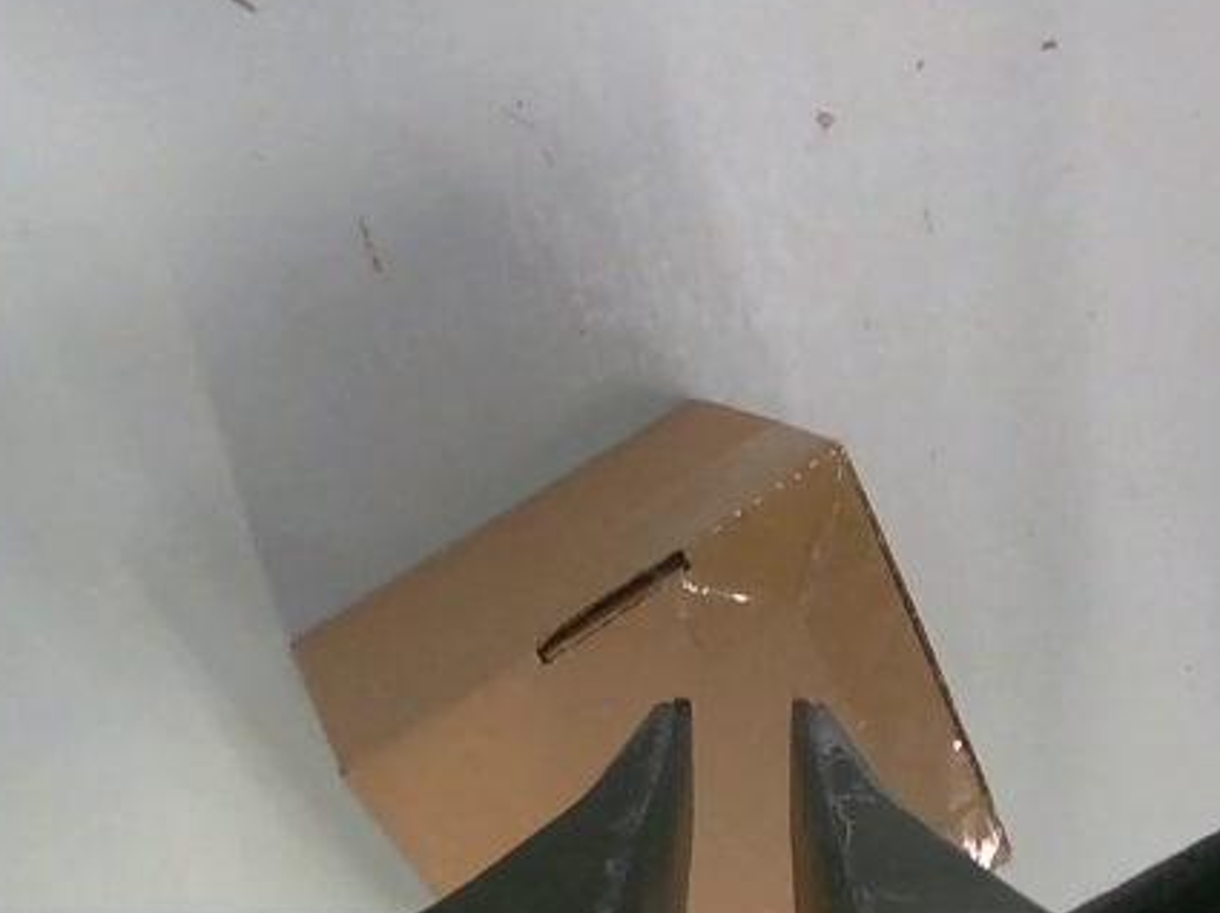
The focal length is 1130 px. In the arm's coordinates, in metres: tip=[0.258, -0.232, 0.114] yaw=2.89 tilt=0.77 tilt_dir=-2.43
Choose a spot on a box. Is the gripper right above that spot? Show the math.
Box: at (713, 567)
Spot straight below the gripper: (600, 606)
Offset right in the picture ≈ 0.020 m
Offset up in the picture ≈ 0.004 m
Picture right, in the arm's axes = (cos(yaw), sin(yaw)) = (cos(2.89), sin(2.89)) = (-0.969, 0.249)
Picture up, in the arm's axes = (-sin(yaw), cos(yaw)) = (-0.249, -0.969)
Move = offset right × picture right + offset up × picture up = 0.020 × (-0.969, 0.249) + 0.004 × (-0.249, -0.969) = (-0.020, 0.001) m
New position = tip + move = (0.258, -0.232) + (-0.020, 0.001) = (0.238, -0.231) m
Distance to move = √((-0.020)² + 0.001²) = 0.02002 m
Lined up (within 0.02 m)? 0.02002 ≥ 0.02, so no
